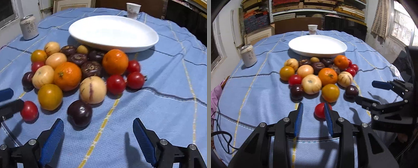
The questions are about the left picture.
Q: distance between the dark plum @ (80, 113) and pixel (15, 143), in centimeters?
That's roughly 11.2 centimeters.
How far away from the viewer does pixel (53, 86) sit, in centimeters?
Roughly 14.3 centimeters from the viewpoint.
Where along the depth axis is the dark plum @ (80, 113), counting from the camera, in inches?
The camera is 4.9 inches from the dark plum @ (80, 113).
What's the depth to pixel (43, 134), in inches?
Somewhere near 3.1 inches.
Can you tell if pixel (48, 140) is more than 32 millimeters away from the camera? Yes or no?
Yes
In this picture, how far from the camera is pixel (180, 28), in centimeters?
The camera is 50.3 centimeters from pixel (180, 28).
